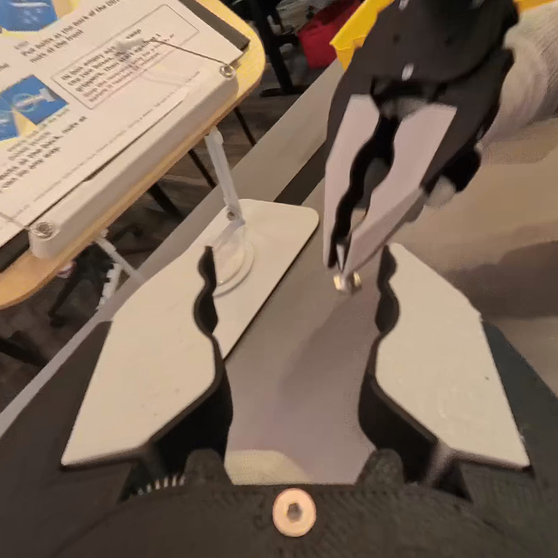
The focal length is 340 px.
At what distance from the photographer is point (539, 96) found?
18.2cm

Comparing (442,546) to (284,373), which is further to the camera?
(284,373)

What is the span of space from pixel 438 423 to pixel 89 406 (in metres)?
0.07

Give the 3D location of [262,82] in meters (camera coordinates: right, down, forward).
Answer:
(-0.126, -1.668, 2.890)

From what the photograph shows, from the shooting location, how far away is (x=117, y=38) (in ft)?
0.97

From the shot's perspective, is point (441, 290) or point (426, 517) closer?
point (426, 517)

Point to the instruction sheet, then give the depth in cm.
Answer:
[21,79], 26.9 cm

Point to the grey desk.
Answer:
(550,375)

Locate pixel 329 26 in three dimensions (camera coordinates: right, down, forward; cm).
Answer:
(35.6, -170.3, 226.6)

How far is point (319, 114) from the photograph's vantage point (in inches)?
22.10

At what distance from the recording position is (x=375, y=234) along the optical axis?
0.19 m

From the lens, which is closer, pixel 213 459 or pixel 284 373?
pixel 213 459

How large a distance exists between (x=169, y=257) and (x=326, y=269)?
0.24 m

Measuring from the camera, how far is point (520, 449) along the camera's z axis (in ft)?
0.19

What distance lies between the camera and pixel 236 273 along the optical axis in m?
0.39

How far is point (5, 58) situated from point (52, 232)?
0.498 ft

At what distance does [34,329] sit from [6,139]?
6.705ft

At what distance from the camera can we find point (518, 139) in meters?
0.34

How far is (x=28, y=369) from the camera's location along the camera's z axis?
174.7 centimetres
